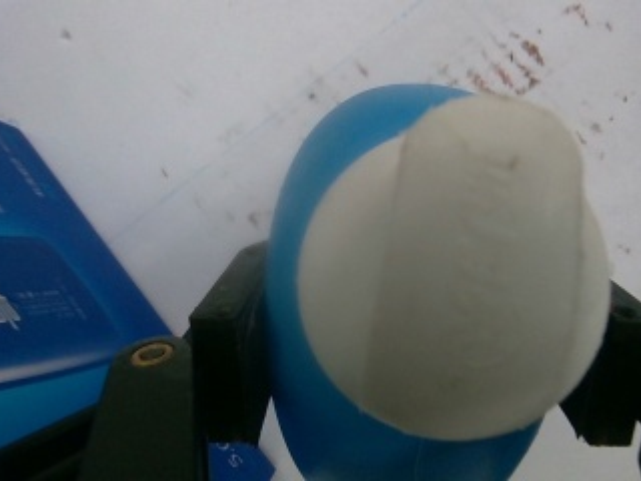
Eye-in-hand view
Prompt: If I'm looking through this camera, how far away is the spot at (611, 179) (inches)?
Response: 8.8 inches

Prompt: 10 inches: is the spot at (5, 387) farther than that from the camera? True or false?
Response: false

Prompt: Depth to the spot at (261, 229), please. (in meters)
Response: 0.247 meters

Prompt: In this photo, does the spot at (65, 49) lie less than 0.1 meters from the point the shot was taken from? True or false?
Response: false

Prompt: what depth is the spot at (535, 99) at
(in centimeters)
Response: 23.0 centimeters

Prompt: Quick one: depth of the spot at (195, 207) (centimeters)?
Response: 25.3 centimeters

